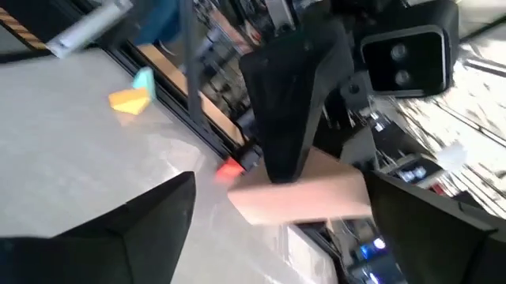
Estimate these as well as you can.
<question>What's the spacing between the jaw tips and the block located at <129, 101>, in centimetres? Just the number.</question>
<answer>38.5</answer>
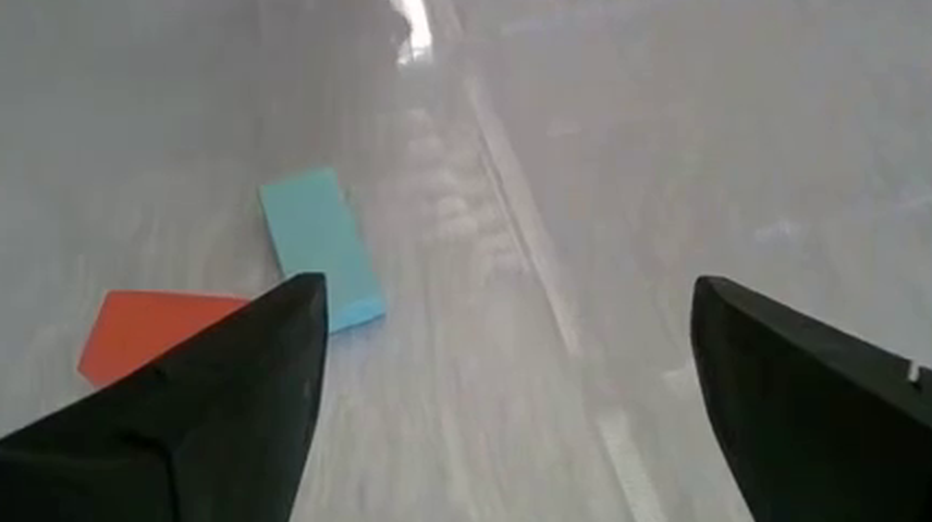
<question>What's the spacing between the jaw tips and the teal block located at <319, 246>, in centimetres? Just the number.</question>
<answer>15.1</answer>
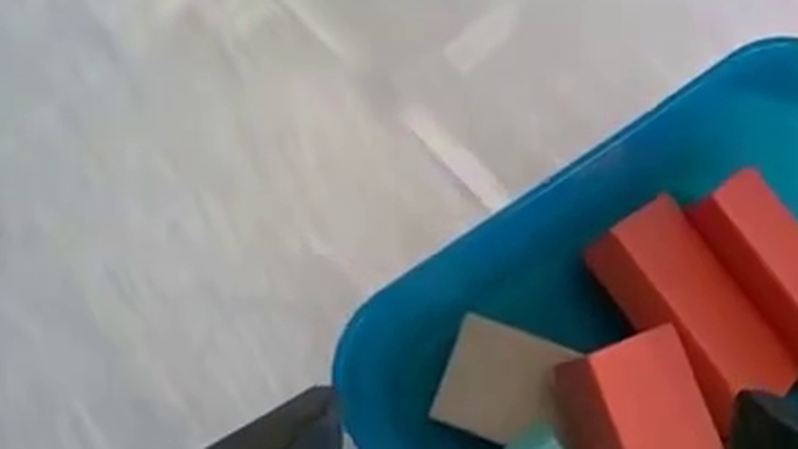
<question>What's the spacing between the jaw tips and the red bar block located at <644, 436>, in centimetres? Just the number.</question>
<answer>6.0</answer>
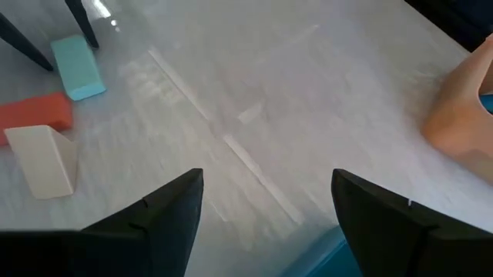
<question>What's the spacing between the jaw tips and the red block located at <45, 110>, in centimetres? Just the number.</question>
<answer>21.2</answer>
